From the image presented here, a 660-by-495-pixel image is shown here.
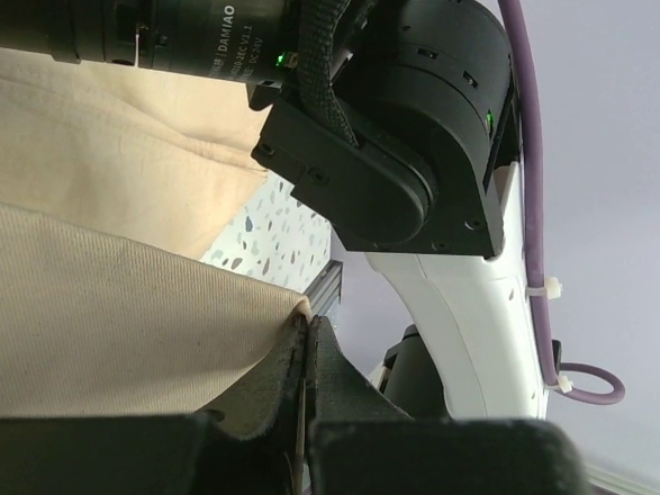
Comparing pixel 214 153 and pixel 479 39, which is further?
pixel 214 153

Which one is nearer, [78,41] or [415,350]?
[78,41]

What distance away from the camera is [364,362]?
0.92 m

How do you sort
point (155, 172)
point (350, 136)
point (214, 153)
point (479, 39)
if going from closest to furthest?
point (350, 136) < point (479, 39) < point (155, 172) < point (214, 153)

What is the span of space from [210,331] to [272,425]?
0.09 metres

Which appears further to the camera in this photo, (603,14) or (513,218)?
(603,14)

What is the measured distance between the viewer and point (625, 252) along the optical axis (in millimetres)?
588

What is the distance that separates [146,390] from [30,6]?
0.12 m

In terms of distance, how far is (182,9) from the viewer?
0.12 meters

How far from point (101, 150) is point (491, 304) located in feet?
0.68

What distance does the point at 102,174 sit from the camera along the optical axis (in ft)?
0.76

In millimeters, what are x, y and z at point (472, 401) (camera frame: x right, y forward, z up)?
(84, 257, -91)

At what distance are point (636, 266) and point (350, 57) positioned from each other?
62.6cm

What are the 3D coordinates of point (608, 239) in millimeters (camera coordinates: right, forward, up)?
(382, 590, 12)

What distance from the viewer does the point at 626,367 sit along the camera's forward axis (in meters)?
0.67

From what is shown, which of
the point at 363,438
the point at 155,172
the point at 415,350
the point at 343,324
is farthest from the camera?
the point at 343,324

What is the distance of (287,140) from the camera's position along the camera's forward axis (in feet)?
0.40

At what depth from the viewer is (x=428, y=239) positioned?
154 mm

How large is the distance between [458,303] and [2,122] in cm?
20.8

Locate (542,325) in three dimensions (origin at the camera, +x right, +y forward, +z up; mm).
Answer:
(110, 225, -41)

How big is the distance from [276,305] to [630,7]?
544 millimetres

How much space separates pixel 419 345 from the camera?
1.092ft

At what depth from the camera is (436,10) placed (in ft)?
0.44
